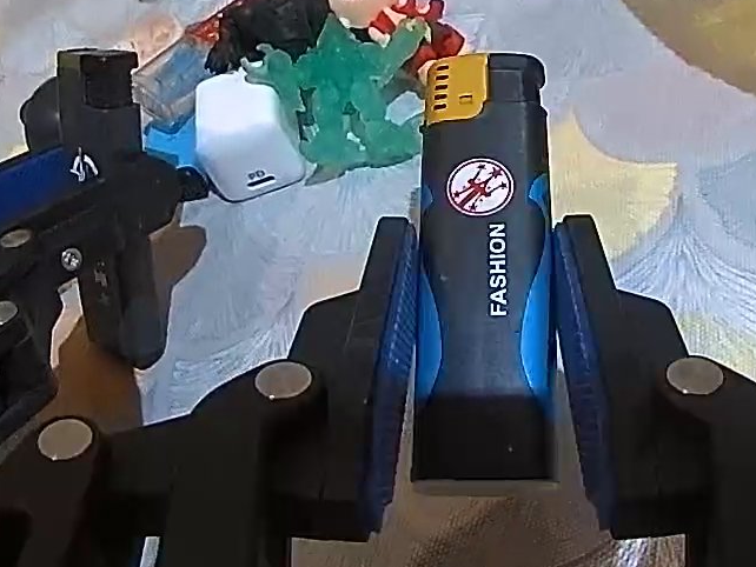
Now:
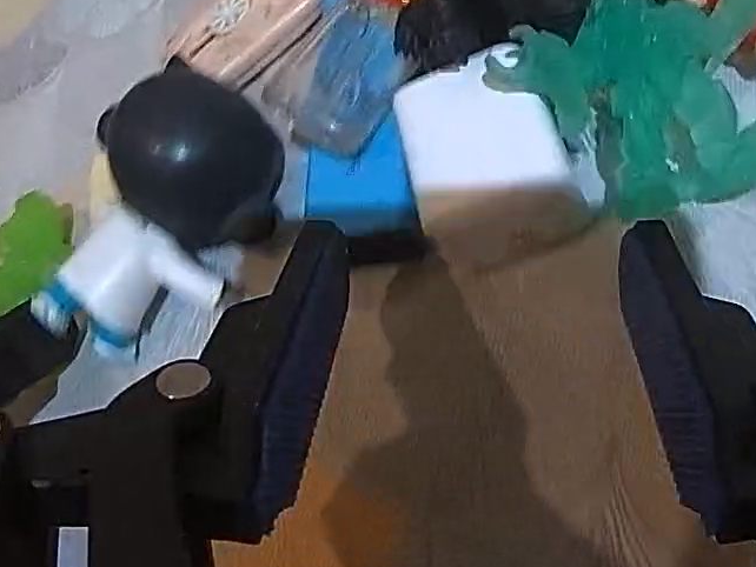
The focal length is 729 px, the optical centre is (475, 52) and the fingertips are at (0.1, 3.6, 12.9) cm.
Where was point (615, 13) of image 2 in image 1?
[326, 45]
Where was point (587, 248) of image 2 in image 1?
[300, 190]
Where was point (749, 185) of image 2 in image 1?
[395, 151]
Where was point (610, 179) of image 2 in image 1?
[306, 141]
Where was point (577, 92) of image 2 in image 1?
[293, 87]
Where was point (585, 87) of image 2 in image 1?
[298, 84]
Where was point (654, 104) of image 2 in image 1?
[336, 95]
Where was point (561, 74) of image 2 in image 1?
[285, 76]
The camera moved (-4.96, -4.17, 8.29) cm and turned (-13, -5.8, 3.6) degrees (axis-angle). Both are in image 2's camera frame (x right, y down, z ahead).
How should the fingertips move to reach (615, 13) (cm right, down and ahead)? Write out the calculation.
In image 1: (326, 45)
Lens distortion: small
Without the rotation = (326, 45) rotated by (13, 5.8, -3.6) degrees = (393, -115)
Disparity in x = 393 - 615 = -222 px
Pixels from centre = 393 - 475 = -82 px
Depth = (focal length * move right - pixels from centre * move ahead) / disparity = (729 * (-4.96) - (-82) * 8.29) / (-222) = (-3615.84 - (-679.78)) / (-222) = -2936.06 / (-222) = 13.2 cm
Right of the camera = (x - centre x) * depth / focal length = (615 - 475) * 13.2 / 729 = 2.5 cm
Down from the camera = (y - centre y) * depth / focal length = (13 - 52) * 13.2 / 729 = -0.7 cm
Offset = (right, down, depth) - fingertips = (2.5, -0.7, 13.2) - (0.1, 3.6, 12.9) = (2.4, -4.3, 0.3) cm
Between the fingers? no
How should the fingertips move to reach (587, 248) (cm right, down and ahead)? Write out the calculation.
In image 1: (300, 190)
Lens distortion: small
Without the rotation = (300, 190) rotated by (13, 5.8, -3.6) degrees = (383, 30)
Disparity in y = 30 - 248 = -218 px
Pixels from centre = 30 - 52 = -22 px
Depth = (focal length * move down - pixels from centre * move ahead) / disparity = (729 * (-4.17) - (-22) * 8.29) / (-218) = (-3039.93 - (-182.38)) / (-218) = -2857.55 / (-218) = 13.1 cm
Right of the camera ~ 2.1 cm
Down from the camera ~ 3.7 cm
Offset = (right, down, depth) - fingertips = (2.1, 3.7, 13.1) - (0.1, 3.6, 12.9) = (2.0, 0.1, 0.2) cm
Between the fingers? yes
